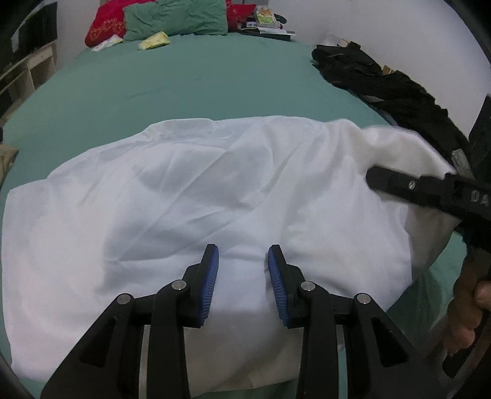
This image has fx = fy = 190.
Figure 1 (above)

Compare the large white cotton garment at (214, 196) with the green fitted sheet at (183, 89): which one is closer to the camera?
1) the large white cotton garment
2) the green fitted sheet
1
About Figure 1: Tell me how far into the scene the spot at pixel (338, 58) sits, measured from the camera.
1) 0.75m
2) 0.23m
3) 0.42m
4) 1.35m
3
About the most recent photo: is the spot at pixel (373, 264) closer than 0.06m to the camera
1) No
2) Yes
1
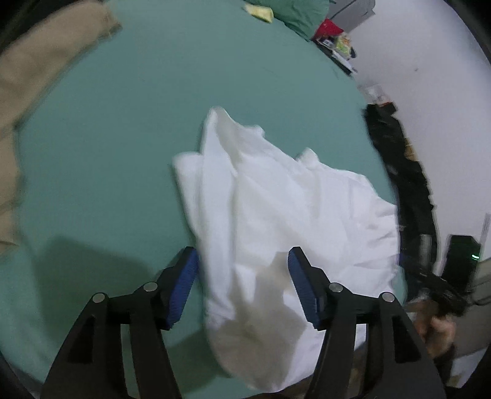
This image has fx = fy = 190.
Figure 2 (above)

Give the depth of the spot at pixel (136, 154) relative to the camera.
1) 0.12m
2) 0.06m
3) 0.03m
1
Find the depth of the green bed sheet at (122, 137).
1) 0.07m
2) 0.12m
2
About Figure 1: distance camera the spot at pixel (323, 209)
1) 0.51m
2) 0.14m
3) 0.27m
2
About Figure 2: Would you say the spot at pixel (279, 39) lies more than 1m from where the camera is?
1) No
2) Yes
1
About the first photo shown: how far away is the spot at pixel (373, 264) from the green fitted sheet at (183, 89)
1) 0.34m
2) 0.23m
1
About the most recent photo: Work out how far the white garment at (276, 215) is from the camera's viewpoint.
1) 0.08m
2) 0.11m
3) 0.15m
3
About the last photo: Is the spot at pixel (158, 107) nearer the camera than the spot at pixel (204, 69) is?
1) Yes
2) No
1
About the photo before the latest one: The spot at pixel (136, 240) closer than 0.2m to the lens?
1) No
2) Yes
2
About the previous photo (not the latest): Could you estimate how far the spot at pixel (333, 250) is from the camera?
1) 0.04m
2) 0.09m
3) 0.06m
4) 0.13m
4
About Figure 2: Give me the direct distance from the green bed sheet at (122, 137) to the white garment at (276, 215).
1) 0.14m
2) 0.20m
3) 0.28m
1
